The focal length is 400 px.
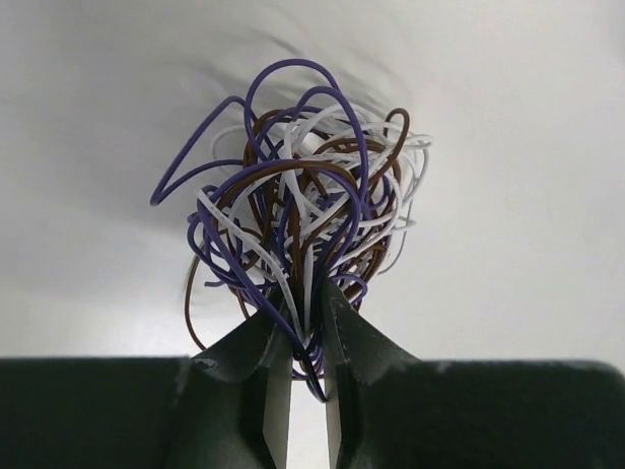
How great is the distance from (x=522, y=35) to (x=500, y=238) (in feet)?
0.326

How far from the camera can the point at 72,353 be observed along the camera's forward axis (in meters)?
0.175

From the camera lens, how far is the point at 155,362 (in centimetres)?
3.3

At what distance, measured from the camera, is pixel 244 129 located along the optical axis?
15.1 cm

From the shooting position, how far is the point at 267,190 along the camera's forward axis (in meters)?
0.135

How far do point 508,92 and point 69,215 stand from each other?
19.0cm

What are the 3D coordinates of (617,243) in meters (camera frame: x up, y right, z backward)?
(-0.005, 0.190, -0.247)

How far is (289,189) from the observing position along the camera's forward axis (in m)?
0.129

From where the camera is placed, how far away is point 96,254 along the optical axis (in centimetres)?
15.7

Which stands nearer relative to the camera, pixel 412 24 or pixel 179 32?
pixel 179 32

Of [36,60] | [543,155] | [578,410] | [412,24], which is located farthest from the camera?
[543,155]

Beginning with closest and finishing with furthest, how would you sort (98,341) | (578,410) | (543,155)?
(578,410) < (98,341) < (543,155)

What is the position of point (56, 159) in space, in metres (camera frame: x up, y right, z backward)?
(0.026, -0.091, -0.138)

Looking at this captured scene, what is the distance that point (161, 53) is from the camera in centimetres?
13.2

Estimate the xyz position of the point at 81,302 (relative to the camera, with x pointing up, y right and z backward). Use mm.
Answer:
(-29, -99, -165)

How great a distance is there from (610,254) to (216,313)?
24.4 cm

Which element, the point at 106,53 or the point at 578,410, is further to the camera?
the point at 106,53

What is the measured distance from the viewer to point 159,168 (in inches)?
5.85

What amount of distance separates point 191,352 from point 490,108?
7.11 inches

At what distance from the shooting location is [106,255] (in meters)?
0.158

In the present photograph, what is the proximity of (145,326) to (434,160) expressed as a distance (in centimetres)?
15.2

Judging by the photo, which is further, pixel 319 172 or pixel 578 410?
pixel 319 172

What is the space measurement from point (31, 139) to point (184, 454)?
13.9cm
